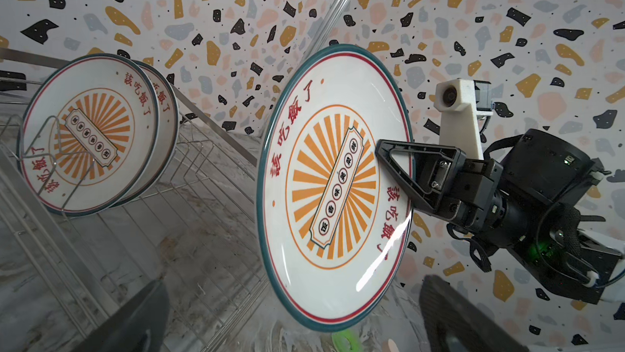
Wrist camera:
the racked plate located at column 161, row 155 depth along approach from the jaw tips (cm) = 21
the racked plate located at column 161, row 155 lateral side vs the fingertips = left
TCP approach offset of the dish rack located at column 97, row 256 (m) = 0.15
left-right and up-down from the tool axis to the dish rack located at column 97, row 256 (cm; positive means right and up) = [-22, -15]
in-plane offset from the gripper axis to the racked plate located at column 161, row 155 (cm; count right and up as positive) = [-16, -6]
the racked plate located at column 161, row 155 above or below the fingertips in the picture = above
